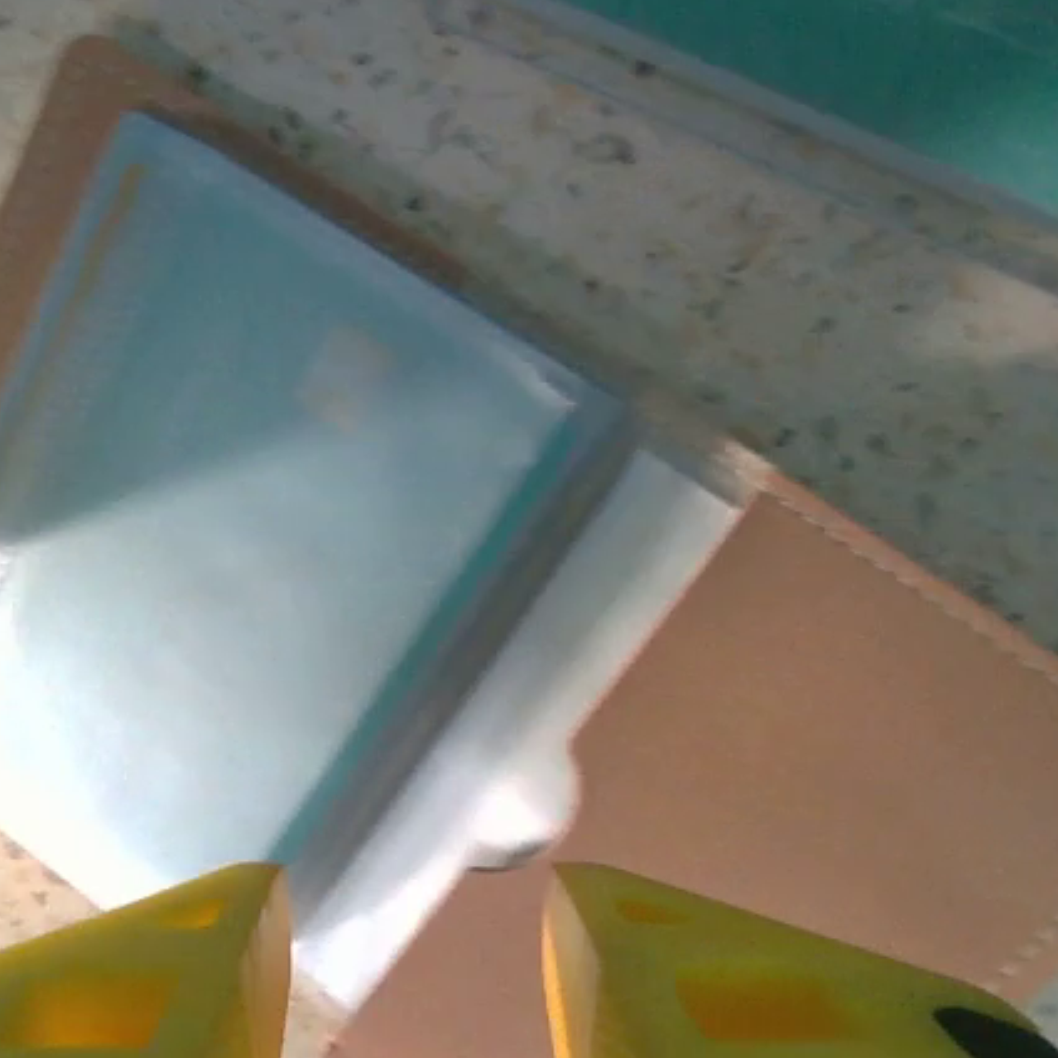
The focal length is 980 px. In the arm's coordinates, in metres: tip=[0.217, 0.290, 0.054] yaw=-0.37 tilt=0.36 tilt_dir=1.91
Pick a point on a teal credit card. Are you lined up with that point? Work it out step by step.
Teal credit card: at (1024, 68)
Spot straight below the gripper: (474, 775)
Offset right in the picture ≈ 0.057 m
Offset up in the picture ≈ 0.081 m
Picture right, in the arm's axes = (cos(yaw), sin(yaw)) = (cos(-0.37), sin(-0.37)) = (0.932, -0.362)
Picture up, in the arm's axes = (-sin(yaw), cos(yaw)) = (0.362, 0.932)
Move = offset right * picture right + offset up * picture up = 0.057 * (0.932, -0.362) + 0.081 * (0.362, 0.932) = (0.082, 0.055) m
Goal = tip + move = (0.217, 0.290) + (0.082, 0.055) = (0.299, 0.345) m
Distance to move = sqrt(0.082^2 + 0.055^2) = 0.099 m
Lined up (within 0.02 m)? 0.099 >= 0.02, so no
